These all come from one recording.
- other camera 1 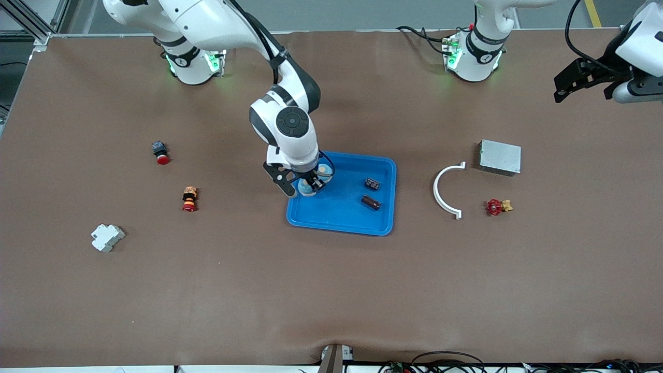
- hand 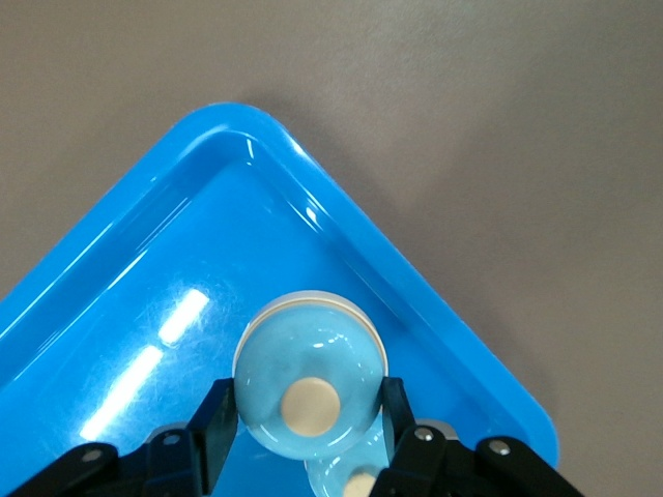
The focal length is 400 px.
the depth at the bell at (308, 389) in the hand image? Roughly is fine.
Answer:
13 cm
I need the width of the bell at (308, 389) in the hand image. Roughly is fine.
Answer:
6 cm
